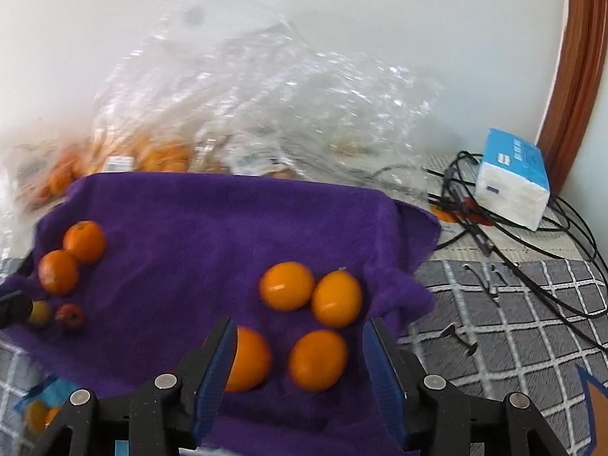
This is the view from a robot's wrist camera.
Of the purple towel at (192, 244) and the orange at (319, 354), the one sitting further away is the purple towel.
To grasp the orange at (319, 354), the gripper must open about 31 mm.
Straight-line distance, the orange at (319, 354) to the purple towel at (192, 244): 151 mm.
